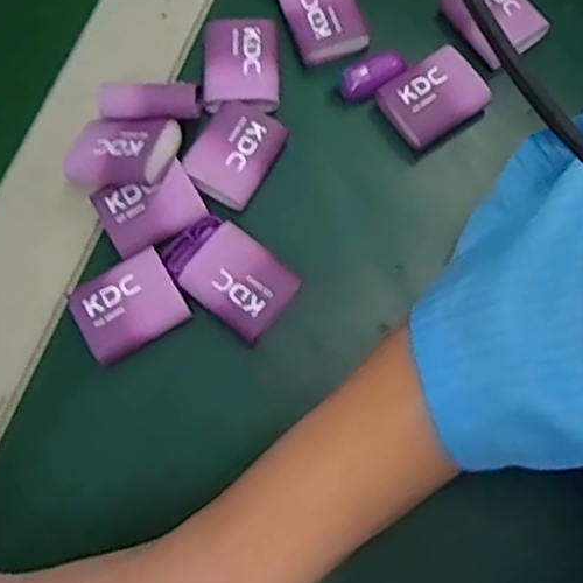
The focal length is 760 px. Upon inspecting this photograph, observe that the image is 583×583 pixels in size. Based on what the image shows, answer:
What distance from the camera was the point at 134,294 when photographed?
31.8 centimetres

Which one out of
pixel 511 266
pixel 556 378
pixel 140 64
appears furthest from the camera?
pixel 140 64

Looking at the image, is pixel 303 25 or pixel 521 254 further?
pixel 303 25

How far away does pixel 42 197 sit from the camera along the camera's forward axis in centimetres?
34.9

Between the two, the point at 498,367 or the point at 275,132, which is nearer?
the point at 498,367

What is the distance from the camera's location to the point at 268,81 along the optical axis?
34.0cm

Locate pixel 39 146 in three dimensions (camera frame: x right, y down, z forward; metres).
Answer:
(-0.117, -0.067, 0.347)

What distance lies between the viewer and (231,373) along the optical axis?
0.32 metres

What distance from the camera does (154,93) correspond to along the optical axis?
12.64 inches

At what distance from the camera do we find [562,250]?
25.5cm

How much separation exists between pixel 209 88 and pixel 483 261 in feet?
0.50

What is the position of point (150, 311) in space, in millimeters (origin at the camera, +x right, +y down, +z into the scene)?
(-58, 8, 317)

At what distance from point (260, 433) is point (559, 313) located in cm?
13.5

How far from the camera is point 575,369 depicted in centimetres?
23.5

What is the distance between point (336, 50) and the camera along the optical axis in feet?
1.14

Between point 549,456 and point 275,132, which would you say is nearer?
point 549,456

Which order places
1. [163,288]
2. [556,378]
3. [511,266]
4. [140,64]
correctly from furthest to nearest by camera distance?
[140,64]
[163,288]
[511,266]
[556,378]

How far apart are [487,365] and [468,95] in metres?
0.14

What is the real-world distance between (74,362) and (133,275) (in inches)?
1.65

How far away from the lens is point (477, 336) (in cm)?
25.0

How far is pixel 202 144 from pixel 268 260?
6.0 centimetres

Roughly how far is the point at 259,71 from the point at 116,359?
0.464 feet

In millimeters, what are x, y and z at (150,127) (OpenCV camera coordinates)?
(-60, -70, 319)
